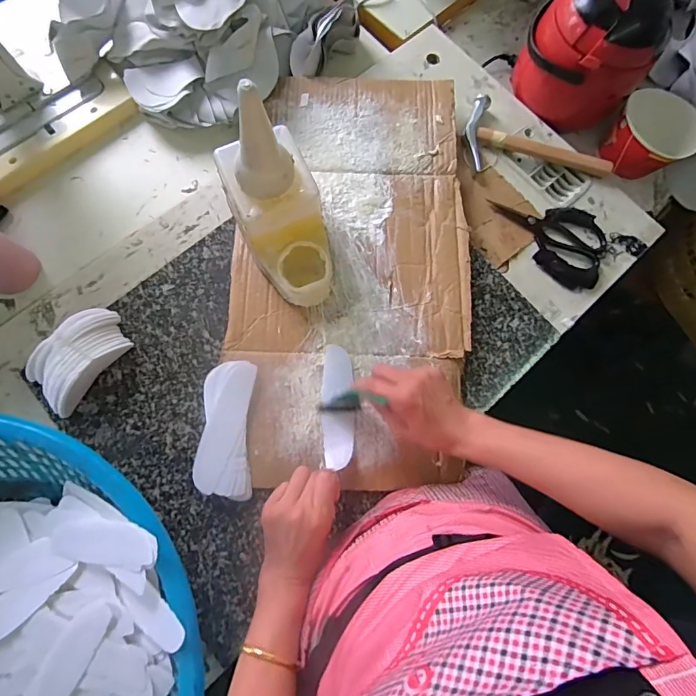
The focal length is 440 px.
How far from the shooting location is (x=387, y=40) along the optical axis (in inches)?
30.02

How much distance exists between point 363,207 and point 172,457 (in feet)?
1.432

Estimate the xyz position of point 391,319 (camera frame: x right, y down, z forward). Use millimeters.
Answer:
(59, -45, 626)

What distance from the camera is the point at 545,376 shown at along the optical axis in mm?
1397

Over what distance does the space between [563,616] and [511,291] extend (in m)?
0.483

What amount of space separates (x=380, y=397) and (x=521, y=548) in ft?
0.659

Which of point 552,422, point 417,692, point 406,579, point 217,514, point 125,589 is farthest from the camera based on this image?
point 552,422

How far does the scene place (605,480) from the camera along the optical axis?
0.422 metres

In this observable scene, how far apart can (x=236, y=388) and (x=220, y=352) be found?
0.201 feet

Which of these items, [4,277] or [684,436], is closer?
[4,277]

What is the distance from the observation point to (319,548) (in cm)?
47.9

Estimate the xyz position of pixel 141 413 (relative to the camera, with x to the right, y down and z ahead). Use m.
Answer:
(-0.274, 0.082, 0.588)

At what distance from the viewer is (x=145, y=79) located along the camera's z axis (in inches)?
25.56

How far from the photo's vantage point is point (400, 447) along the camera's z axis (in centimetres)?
59.4

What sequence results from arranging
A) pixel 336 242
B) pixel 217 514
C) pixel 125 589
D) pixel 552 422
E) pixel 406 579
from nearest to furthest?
pixel 406 579
pixel 125 589
pixel 217 514
pixel 336 242
pixel 552 422

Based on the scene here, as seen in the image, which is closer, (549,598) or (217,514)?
(549,598)

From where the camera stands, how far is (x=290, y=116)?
67.1cm

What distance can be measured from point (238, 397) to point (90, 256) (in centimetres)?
33.4

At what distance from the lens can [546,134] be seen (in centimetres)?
73.6

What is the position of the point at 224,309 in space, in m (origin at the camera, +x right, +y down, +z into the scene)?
(-0.177, -0.059, 0.618)

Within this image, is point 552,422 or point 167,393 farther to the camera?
point 552,422

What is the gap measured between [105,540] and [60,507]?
0.083 m

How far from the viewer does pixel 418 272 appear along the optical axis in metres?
0.637
